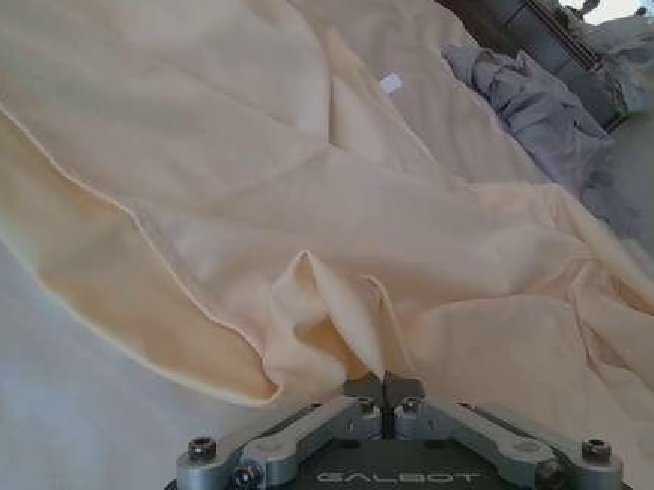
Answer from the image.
> What's the depth of the spot at (281, 181) in this frame? Use a full sentence.
From the viewpoint of this photo, the spot at (281, 181) is 32.9 cm away.
> Depth to the spot at (354, 29), please. Use a full sentence.
Along the camera's viewing axis, the spot at (354, 29) is 68.5 cm out.
> Estimate how far from the lens the spot at (71, 151) is. Use a full sentence.
The camera's distance to the spot at (71, 151) comes out to 24.4 cm.
> The spot at (343, 145) is less than 61 cm from camera, true? Yes or no?
Yes.
> So how far is the spot at (0, 277) from the spot at (354, 29)? Use a full sentence.
A straight line from the spot at (0, 277) to the spot at (354, 29) would be 57.4 cm long.
> Which of these two is further from the camera: the spot at (0, 277), the spot at (211, 3)? Use a full sentence.
Of the spot at (0, 277) and the spot at (211, 3), the more distant from the viewpoint is the spot at (211, 3).
